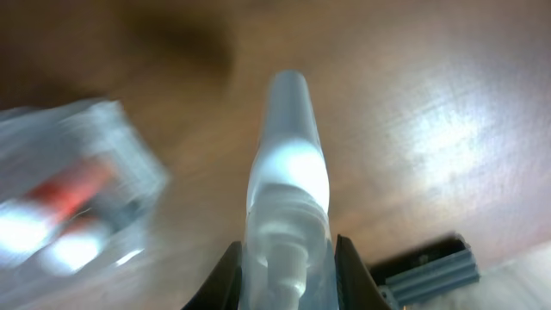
Q1. How far apart, point to point, are the point at (519, 159) and the point at (141, 273) in centimetres? Round it. Write numbers in words.
A1. forty-five centimetres

Q2. If I'm looking through this camera, how far away is the point at (141, 273) in centimetres? Round it. Write numbers in words.
A2. thirty-six centimetres

Q3. Along the viewing direction, how far away is the point at (97, 71) in centimetres? Round it. Write numbers in words.
A3. twenty-five centimetres

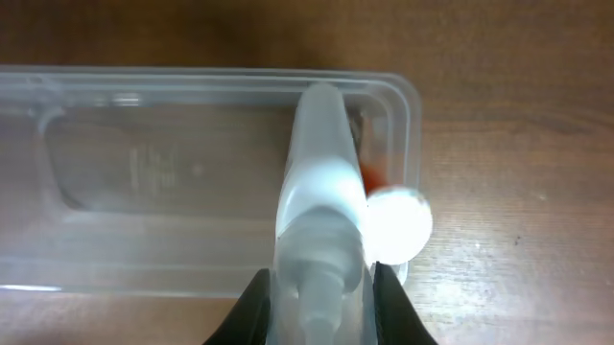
Q4. How far apart, point to point, are the point at (482, 139) and the point at (194, 129) in centimetres? Round it. Write numbers in words.
A4. twenty-five centimetres

Q5. If I'm looking through this camera, how far away is the point at (482, 139) in centimetres? Round it. Write numbers in words.
A5. twenty-seven centimetres

Q6. Along the viewing direction, how far away is the point at (436, 292) in centimetres? Round it. Write numbers in words.
A6. thirty centimetres

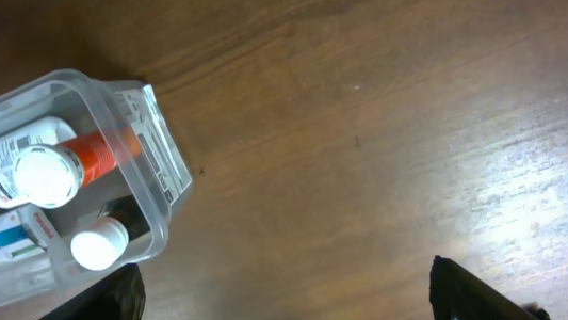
Q7. How far apart, point to point, are the point at (345, 319) and the point at (533, 108) in centimetres? Round it. Write numbers in words.
A7. twenty-five centimetres

Q8. If I'm looking through this camera, how far away is the point at (523, 61) in centimetres? Round it. Write numbers in words.
A8. twenty-seven centimetres

Q9. Along the viewing direction, how far away is the point at (345, 319) in centimetres? Round it. Write numbers in words.
A9. thirty-five centimetres

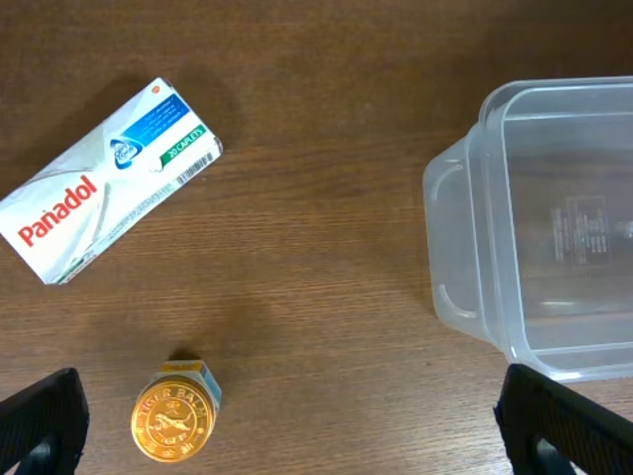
Q10. How far apart, point to point, are the point at (82, 202) and the point at (87, 25) in centimetres? Round it. Write numbers in words.
A10. twelve centimetres

Q11. If I'm looking through this camera, how far away is the point at (296, 292) in centimetres? Round it. Write numbers in words.
A11. twenty-seven centimetres

Q12. Along the viewing direction, how far away is the point at (112, 194) in centimetres? Round it. Write numbers in words.
A12. twenty-three centimetres

